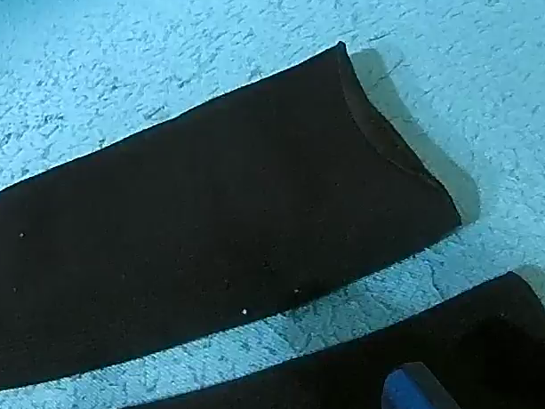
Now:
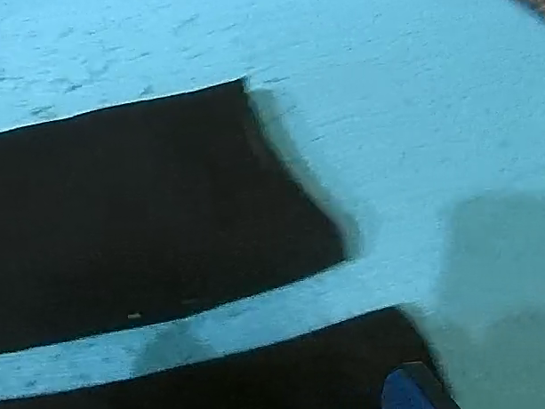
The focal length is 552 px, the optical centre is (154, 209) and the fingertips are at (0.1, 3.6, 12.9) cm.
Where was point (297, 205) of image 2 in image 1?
[389, 176]
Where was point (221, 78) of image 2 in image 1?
[325, 45]
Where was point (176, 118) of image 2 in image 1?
[277, 97]
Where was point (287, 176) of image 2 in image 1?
[395, 140]
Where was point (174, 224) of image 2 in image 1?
[281, 211]
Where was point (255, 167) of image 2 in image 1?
[353, 138]
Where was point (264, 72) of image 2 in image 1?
[367, 30]
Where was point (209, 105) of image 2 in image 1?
[310, 77]
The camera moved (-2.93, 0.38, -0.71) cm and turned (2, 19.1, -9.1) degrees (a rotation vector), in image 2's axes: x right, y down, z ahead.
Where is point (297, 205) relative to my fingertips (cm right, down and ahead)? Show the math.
In image 1: (389, 176)
Lens distortion: too large to triangulate
Estimated depth ~ 20.1 cm
Right of the camera = (x - centre x) * depth / focal length = (297 - 154) * 20.1 / 552 = 5.2 cm
Down from the camera = (y - centre y) * depth / focal length = (205 - 209) * 20.1 / 552 = -0.1 cm
Offset = (right, down, depth) - fingertips = (5.2, -0.1, 20.1) - (0.1, 3.6, 12.9) = (5.1, -3.7, 7.2) cm
Would the fingertips close on that exact spot? no
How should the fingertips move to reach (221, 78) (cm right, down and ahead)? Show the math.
In image 1: (325, 45)
Lens distortion: too large to triangulate
Estimated depth ~ 29.6 cm
Right of the camera ~ 3.7 cm
Down from the camera ~ -7.2 cm
Offset = (right, down, depth) - fingertips = (3.7, -7.2, 29.6) - (0.1, 3.6, 12.9) = (3.6, -10.8, 16.7) cm
Would the fingertips close on that exact spot? no
